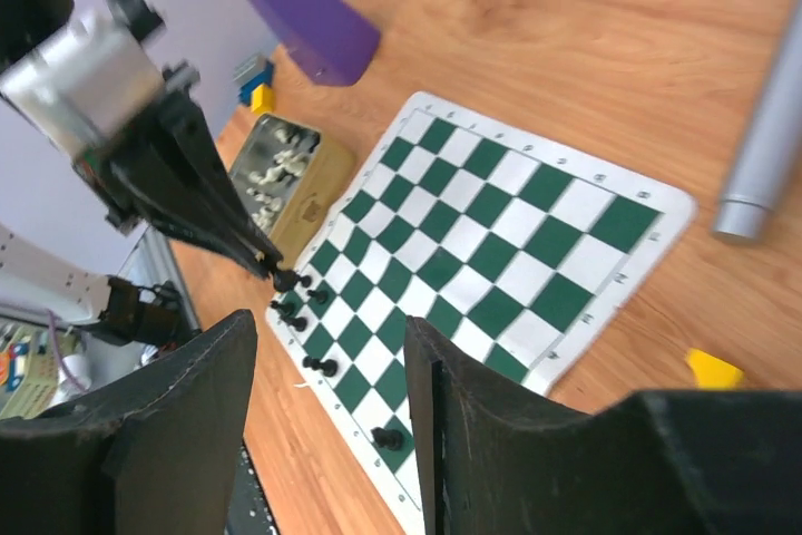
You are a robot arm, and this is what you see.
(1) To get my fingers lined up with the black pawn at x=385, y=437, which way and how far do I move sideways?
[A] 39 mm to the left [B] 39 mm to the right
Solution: [B] 39 mm to the right
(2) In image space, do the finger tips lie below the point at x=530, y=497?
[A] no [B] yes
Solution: [A] no
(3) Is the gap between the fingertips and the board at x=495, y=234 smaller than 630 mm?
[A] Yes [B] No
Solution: [A] Yes
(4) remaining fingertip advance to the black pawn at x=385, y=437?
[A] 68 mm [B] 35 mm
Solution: [A] 68 mm
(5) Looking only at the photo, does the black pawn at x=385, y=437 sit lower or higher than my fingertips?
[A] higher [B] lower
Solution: [B] lower
